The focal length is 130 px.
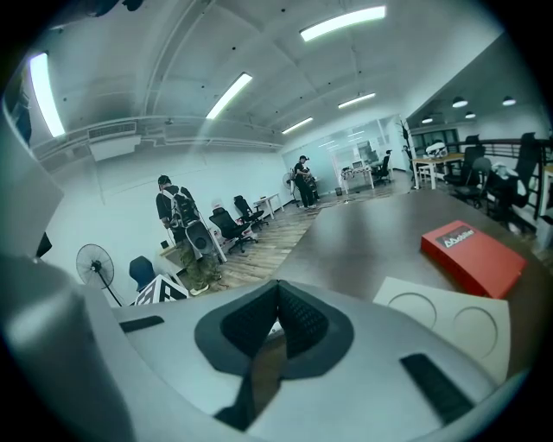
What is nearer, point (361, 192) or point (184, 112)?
point (184, 112)

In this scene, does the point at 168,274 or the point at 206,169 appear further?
the point at 206,169

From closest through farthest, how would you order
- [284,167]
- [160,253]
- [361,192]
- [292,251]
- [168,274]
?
[292,251], [160,253], [168,274], [361,192], [284,167]

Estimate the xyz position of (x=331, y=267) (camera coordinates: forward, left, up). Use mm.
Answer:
(345, -150, -138)

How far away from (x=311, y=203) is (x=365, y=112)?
11.924 feet

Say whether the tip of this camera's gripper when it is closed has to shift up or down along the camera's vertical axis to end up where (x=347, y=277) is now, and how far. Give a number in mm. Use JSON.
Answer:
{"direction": "down", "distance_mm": 94}

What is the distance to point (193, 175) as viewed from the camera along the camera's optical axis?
2761 mm

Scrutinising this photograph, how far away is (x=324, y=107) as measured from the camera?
3605 millimetres

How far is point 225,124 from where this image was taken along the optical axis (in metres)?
3.135

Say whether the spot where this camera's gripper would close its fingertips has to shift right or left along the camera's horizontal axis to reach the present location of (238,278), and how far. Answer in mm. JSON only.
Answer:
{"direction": "left", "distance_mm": 559}

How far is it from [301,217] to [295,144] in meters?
3.163

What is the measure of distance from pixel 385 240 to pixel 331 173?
15.347 feet

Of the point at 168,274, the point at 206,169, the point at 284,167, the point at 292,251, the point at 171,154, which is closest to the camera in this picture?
the point at 292,251

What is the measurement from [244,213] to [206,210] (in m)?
1.076

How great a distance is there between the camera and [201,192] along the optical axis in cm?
289.5

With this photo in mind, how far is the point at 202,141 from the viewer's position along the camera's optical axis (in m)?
2.568

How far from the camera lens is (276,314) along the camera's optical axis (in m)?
0.093

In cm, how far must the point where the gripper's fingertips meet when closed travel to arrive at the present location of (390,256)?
35.5

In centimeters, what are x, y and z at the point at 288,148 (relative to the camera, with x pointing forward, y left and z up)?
(488.9, -37.8, 283.6)

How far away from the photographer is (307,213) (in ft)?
11.439

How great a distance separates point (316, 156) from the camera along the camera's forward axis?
447.1 cm

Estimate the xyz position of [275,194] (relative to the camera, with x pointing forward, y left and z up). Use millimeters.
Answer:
(4566, 128, 862)

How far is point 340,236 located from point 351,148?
4712mm

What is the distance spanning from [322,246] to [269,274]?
1321 millimetres

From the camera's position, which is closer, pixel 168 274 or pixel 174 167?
pixel 168 274

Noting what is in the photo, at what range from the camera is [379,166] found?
11.185 ft

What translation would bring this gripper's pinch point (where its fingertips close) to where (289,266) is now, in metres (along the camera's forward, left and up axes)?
(0.312, -0.041, -0.106)
